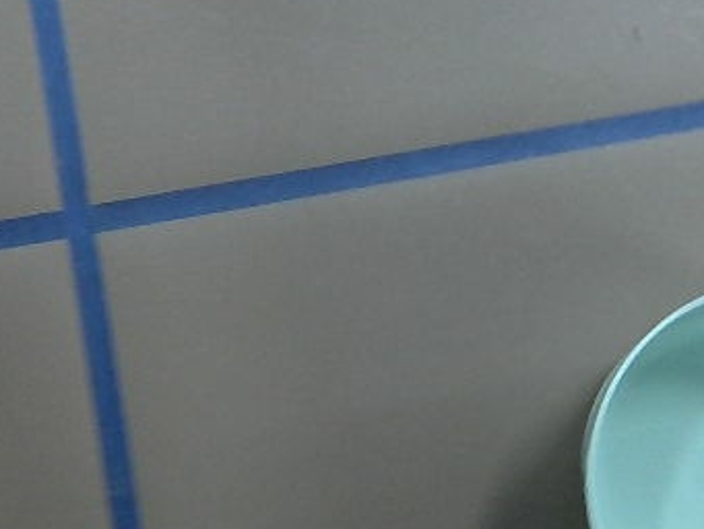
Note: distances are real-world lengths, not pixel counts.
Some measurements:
point 27,46–point 430,112 distance: 130 millimetres.
point 27,46 distance to camera: 309 millimetres.
point 539,244 observed depth: 315 millimetres.
point 539,244 / point 356,104 distance: 76 millimetres.
point 329,38 distance from viewpoint: 316 millimetres.
